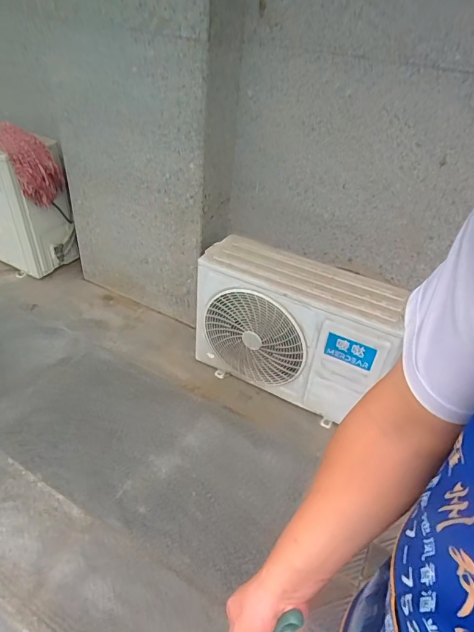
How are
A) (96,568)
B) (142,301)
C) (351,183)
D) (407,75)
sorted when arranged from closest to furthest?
(96,568)
(407,75)
(351,183)
(142,301)

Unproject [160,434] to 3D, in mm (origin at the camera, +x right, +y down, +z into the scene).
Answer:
(-284, 438, 1505)

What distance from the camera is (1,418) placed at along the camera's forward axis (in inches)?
58.64

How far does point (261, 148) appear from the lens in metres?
1.630

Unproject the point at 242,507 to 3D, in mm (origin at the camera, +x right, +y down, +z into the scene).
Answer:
(17, 623, 1323)

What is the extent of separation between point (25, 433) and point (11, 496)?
233 millimetres

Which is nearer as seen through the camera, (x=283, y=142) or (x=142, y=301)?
(x=283, y=142)

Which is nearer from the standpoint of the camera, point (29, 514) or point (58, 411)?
point (29, 514)

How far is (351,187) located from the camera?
153.5cm

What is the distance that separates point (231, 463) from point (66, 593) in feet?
2.002

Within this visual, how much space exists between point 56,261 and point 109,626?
1680 mm

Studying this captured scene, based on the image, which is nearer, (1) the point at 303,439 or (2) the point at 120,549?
(2) the point at 120,549

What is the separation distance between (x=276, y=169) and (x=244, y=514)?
1.287m

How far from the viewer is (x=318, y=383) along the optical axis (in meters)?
1.514

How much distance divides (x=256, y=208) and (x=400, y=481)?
146.7cm

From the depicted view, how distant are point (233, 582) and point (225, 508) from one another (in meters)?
0.216

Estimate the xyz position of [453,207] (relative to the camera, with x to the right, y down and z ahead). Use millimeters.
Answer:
(727, -364, 1363)

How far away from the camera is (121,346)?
1840 mm

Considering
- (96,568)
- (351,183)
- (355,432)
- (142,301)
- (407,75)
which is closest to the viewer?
(355,432)

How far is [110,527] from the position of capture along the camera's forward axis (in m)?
1.238

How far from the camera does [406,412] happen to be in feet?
1.227

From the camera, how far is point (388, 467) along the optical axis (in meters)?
0.393

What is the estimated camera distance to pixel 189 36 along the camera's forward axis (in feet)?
4.342
